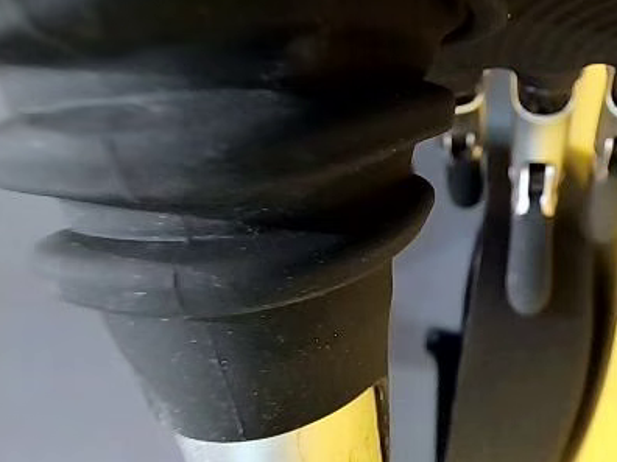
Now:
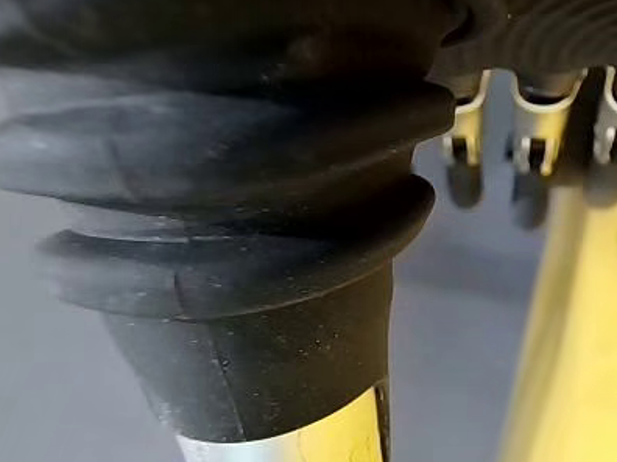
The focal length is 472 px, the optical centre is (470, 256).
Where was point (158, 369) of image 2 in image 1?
on the gripper
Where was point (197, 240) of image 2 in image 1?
on the gripper
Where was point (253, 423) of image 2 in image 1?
on the gripper
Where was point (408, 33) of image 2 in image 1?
on the gripper
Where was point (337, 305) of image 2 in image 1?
on the gripper
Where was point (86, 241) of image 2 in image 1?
on the gripper
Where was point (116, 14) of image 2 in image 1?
on the gripper
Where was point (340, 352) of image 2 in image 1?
on the gripper
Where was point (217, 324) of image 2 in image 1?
on the gripper
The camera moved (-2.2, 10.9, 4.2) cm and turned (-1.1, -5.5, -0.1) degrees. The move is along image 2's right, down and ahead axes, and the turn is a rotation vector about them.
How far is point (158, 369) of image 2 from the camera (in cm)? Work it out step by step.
Same point in image 1: it moves with the camera, so can't triangulate
Depth by eye ~ 7.4 cm
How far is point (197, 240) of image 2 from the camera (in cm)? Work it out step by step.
Same point in image 1: it moves with the camera, so can't triangulate
Depth by eye ~ 6.0 cm
